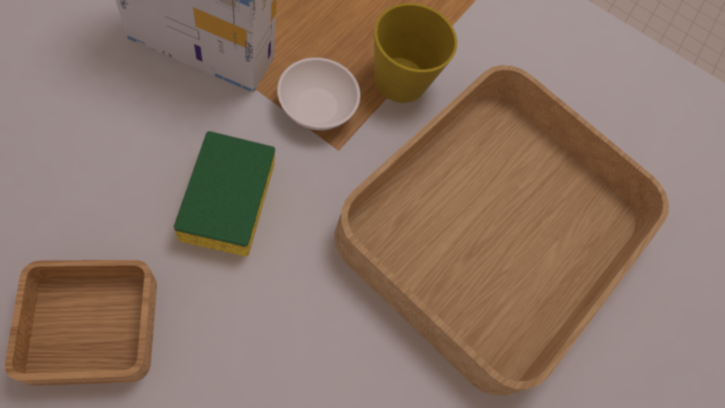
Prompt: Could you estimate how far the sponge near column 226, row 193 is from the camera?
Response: The camera is 585 mm from the sponge near column 226, row 193.

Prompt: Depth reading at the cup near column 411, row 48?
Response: 709 mm, roughly.

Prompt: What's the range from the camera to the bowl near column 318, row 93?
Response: About 685 mm.

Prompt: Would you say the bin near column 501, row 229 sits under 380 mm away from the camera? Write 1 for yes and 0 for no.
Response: 0

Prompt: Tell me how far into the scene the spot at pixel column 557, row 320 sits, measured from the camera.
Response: Looks like 622 mm.

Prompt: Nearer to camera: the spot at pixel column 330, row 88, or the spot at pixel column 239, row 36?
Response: I'd say the spot at pixel column 239, row 36.

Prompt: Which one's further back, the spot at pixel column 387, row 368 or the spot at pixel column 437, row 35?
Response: I think the spot at pixel column 437, row 35.

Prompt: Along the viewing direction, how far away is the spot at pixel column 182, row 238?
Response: About 583 mm.

